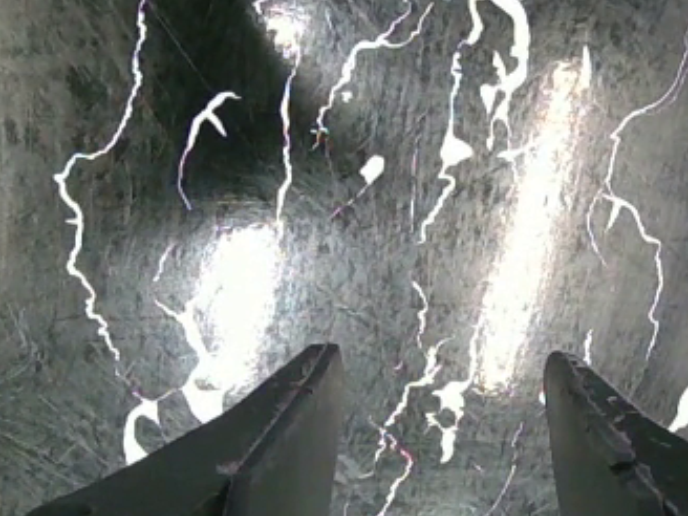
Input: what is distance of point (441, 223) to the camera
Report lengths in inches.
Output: Close to 8.1in.
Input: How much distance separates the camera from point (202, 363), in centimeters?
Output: 20.3cm or so.
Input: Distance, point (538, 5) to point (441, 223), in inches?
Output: It comes to 2.3in.
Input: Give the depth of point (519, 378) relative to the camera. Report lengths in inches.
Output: Depth: 9.0in.
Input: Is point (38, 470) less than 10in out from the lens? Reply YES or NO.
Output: YES
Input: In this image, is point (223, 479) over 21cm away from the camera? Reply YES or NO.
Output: NO
